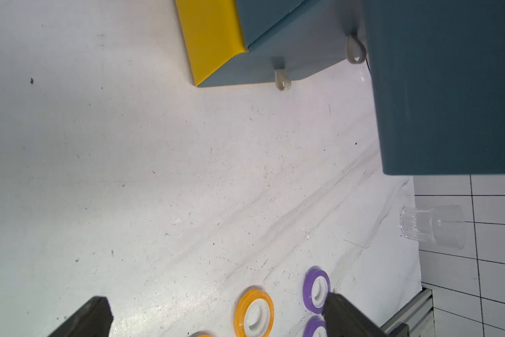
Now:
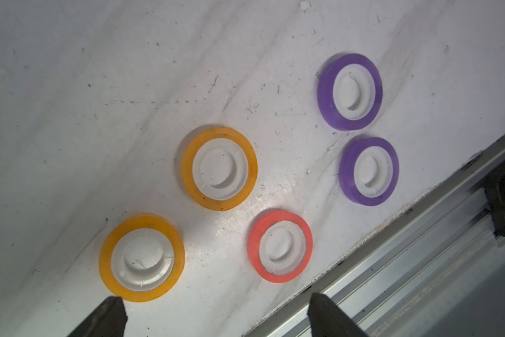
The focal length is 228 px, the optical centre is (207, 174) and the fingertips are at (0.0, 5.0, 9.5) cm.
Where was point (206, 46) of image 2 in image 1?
[267, 242]
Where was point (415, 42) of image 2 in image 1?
[343, 271]
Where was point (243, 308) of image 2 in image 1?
out of view
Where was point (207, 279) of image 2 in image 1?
out of view
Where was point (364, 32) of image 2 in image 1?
[326, 258]
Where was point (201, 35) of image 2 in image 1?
[267, 236]
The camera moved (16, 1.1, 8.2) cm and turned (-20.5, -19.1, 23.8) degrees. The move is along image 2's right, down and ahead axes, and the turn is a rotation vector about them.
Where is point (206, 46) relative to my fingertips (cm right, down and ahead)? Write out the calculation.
Same point in image 1: (267, 242)
Lens distortion: small
With the camera's turn undone = (267, 242) rotated by (20.5, 19.1, -23.8) degrees = (365, 113)
Disparity in x = 365 − 206 = 159 px
Pixels from centre = 365 − 207 = 158 px
Depth = (focal length × move right − pixels from centre × move ahead) / disparity = (228 × 16 − 158 × 8.2) / 159 = (3648 − 1295.6) / 159 = 2352.4 / 159 = 14.8 cm
Right of the camera ≈ -0.1 cm
Down from the camera ≈ -7.8 cm
Offset = (right, down, depth) − fingertips = (-0.1, -7.8, 14.8) − (0.0, 5.0, 9.5) = (-0.1, -12.8, 5.3) cm
Between the fingers? no
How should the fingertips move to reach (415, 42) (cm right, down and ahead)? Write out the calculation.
Same point in image 1: (343, 271)
Lens distortion: small
With the camera's turn undone = (343, 271) rotated by (20.5, 19.1, -23.8) degrees = (486, 105)
Disparity in x = 486 − 415 = 71 px
Pixels from centre = 486 − 207 = 279 px
Depth = (focal length × move right − pixels from centre × move ahead) / disparity = (228 × 16 − 279 × 8.2) / 71 = (3648 − 2287.8) / 71 = 1360.2 / 71 = 19.2 cm
Right of the camera ≈ 17.5 cm
Down from the camera ≈ -10.5 cm
Offset = (right, down, depth) − fingertips = (17.5, -10.5, 19.2) − (0.0, 5.0, 9.5) = (17.5, -15.5, 9.7) cm
Between the fingers? no
